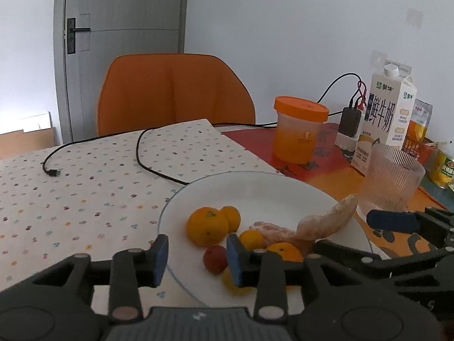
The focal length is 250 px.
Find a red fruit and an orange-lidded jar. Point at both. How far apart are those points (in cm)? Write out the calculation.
Red fruit: pixel (215, 258), depth ≈ 20.1 cm
Orange-lidded jar: pixel (299, 131), depth ≈ 39.7 cm
Difference across the image ≈ 21.7 cm
Depth difference = 39.7 - 20.1 = 19.6 cm
Total distance = √(difference across the image² + depth difference²) = √(21.7² + 19.6²) = 29.2 cm
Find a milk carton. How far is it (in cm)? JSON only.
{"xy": [385, 114], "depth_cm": 34.1}
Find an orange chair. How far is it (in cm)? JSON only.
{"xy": [174, 91], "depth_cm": 70.8}
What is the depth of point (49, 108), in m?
1.331
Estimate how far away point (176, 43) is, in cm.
153.2
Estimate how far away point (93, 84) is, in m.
1.396
